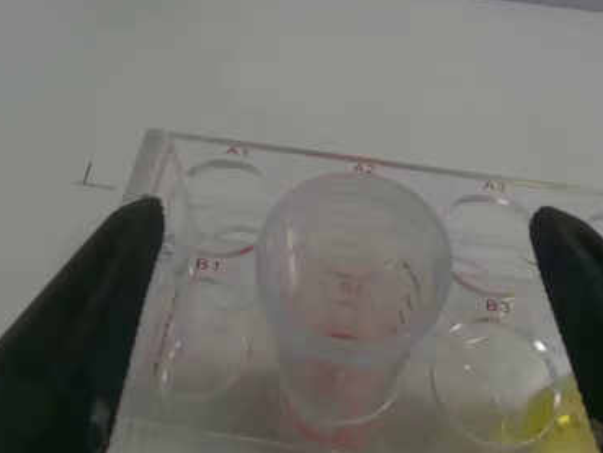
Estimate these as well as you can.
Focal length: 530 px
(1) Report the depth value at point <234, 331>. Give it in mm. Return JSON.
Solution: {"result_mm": 190}
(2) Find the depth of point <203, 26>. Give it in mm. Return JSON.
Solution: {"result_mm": 272}
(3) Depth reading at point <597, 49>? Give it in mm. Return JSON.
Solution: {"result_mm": 278}
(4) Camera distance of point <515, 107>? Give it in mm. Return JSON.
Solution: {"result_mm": 256}
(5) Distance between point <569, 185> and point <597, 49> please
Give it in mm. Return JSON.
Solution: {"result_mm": 93}
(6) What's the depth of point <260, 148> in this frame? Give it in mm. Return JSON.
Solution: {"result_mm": 235}
